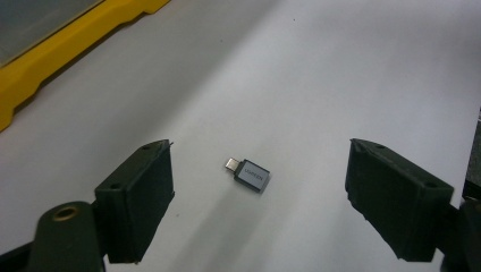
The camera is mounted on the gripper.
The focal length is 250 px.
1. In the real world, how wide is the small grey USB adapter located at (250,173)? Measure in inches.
0.6 inches.
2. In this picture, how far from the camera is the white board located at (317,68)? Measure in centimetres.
20.6 centimetres.
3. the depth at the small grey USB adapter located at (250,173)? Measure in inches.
6.0 inches.
